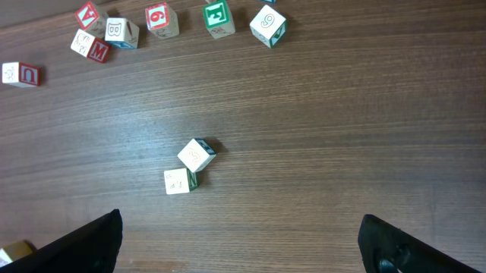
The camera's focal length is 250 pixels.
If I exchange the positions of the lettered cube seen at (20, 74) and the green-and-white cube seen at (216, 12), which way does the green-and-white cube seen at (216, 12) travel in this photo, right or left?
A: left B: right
A
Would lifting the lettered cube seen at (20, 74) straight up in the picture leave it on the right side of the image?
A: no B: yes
A
